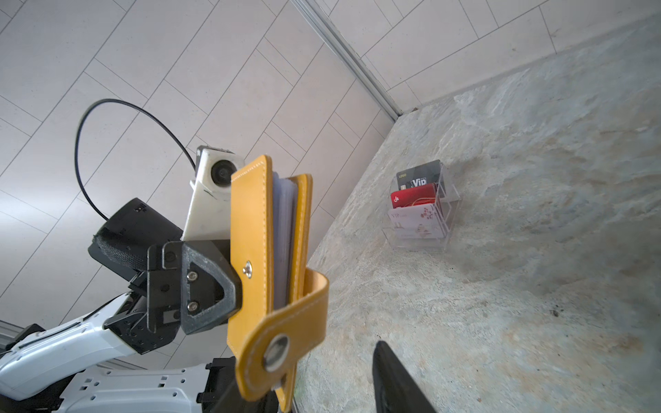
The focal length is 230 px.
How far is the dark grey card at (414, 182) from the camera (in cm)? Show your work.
True size ≈ 8.0 cm
Opposite edges: (397, 185), (443, 178)
Size in the image = √((443 - 397)² + (185 - 178)²) = 47 px
Depth = focal length × true size / size in the image = 230 × 8.0 / 47 = 39.1 cm
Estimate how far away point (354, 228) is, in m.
0.591
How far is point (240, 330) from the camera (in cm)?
13.7
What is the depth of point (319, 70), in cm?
68.9
